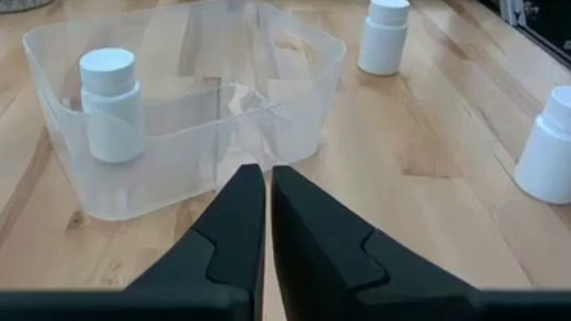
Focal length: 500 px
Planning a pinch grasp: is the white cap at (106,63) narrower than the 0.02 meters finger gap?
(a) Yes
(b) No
b

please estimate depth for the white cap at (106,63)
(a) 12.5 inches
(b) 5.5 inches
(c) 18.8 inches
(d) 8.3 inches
a

